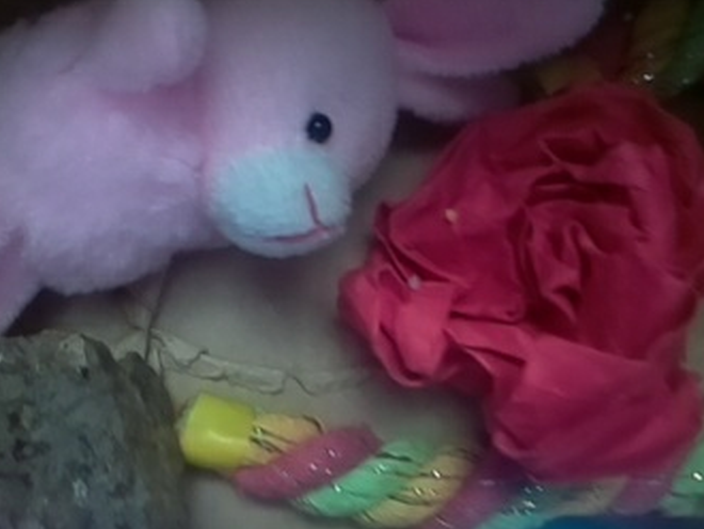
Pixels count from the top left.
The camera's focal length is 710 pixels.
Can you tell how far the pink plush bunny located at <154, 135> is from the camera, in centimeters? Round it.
The camera is 9 cm from the pink plush bunny located at <154, 135>.
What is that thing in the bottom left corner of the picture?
A rough grey rock
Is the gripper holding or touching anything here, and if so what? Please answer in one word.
Nothing
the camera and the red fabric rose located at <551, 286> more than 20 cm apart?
No
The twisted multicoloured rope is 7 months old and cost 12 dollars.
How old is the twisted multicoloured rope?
7 months old
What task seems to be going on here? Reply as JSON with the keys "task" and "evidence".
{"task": "unclear", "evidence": "assorted objects are lying close together, with no gripper or action visible"}
